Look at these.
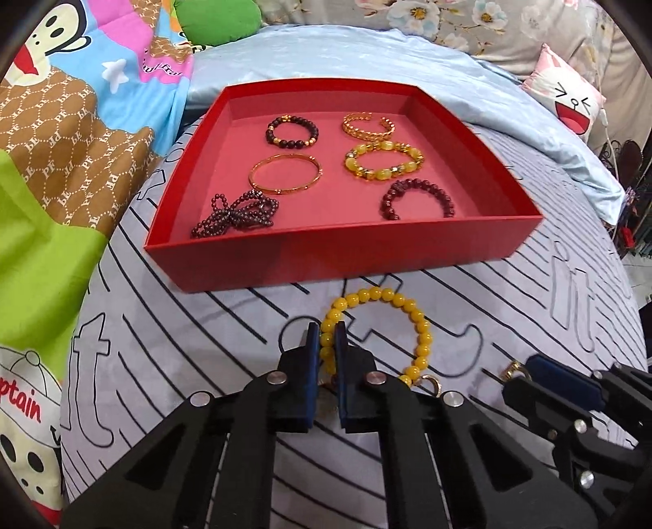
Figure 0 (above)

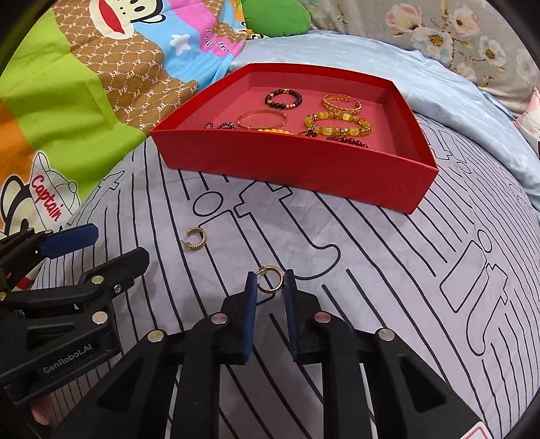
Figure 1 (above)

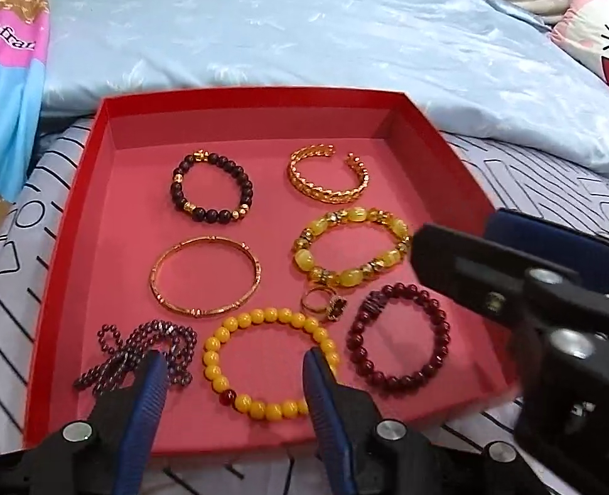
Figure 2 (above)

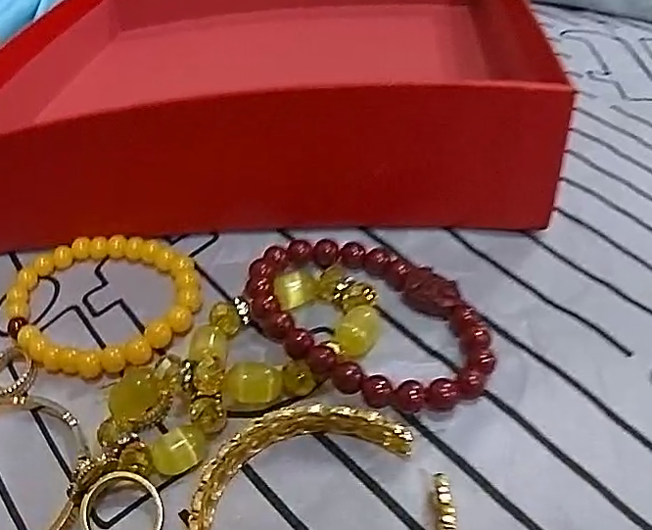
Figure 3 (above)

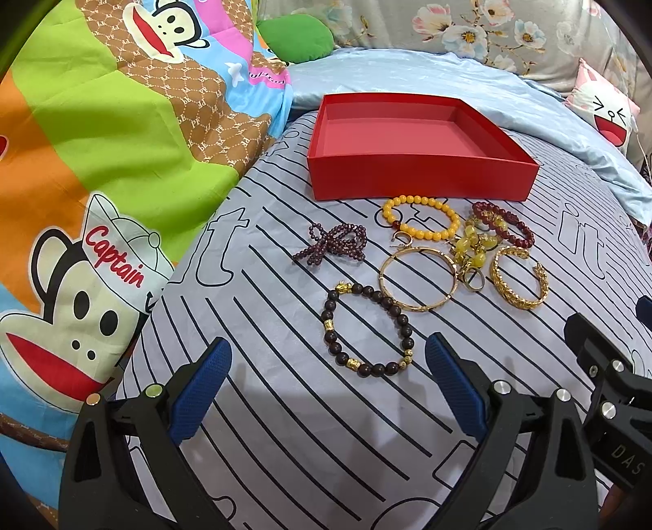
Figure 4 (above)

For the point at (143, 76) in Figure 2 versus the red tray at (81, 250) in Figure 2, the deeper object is the point at (143, 76) in Figure 2.
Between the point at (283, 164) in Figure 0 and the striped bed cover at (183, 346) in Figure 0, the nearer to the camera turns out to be the striped bed cover at (183, 346) in Figure 0.
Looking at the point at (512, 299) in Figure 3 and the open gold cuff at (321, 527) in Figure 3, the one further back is the point at (512, 299) in Figure 3.
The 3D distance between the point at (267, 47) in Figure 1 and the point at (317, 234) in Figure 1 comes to 52.8 cm.
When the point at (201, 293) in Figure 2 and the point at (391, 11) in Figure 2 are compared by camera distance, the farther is the point at (391, 11) in Figure 2.
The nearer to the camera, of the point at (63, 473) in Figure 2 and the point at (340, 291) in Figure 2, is the point at (63, 473) in Figure 2.
